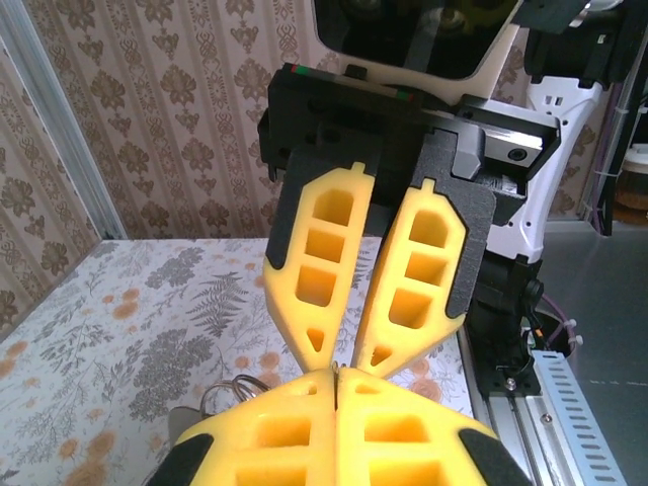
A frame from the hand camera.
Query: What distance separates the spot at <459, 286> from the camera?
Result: That's 4.4in.
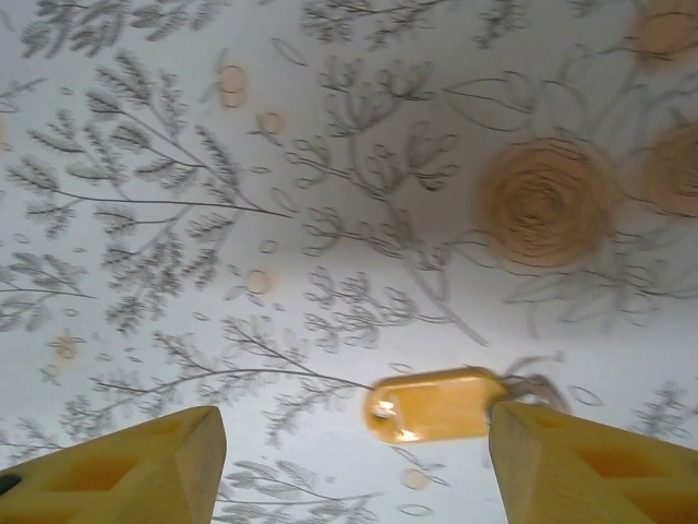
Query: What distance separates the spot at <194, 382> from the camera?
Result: That's 6.5in.
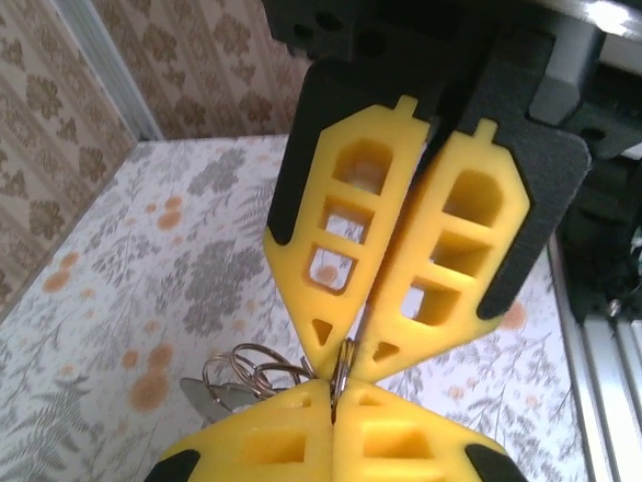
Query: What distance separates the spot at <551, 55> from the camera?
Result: That's 3.0in.
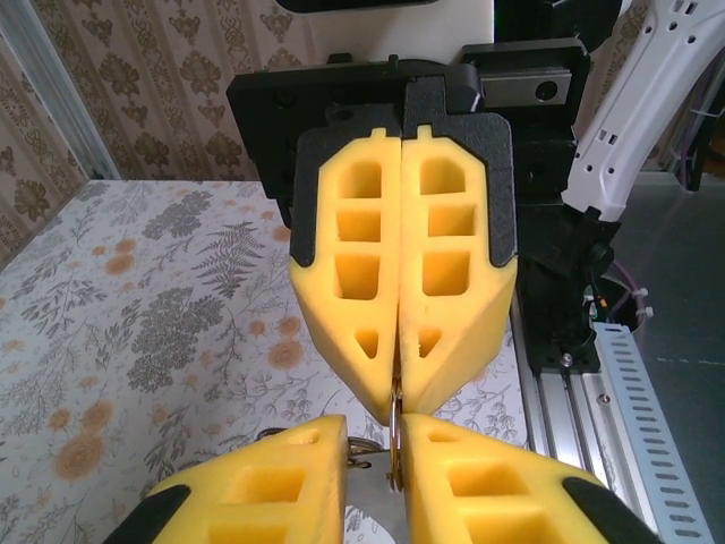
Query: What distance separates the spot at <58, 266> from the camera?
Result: That's 24.8in.
